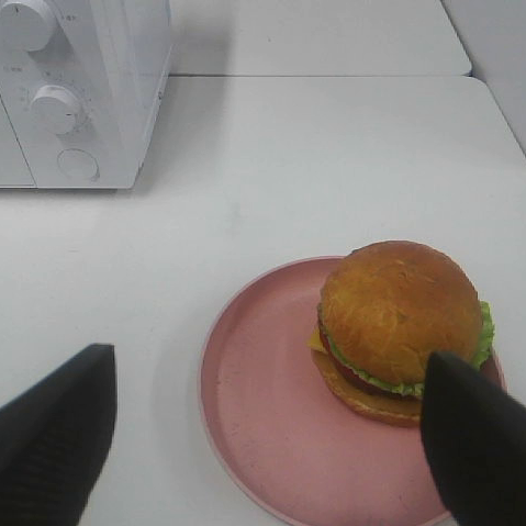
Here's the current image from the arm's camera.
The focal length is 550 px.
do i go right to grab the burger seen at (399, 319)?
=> yes
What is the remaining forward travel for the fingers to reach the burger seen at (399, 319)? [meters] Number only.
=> 0.180
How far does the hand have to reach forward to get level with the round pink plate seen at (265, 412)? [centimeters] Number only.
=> 20.4
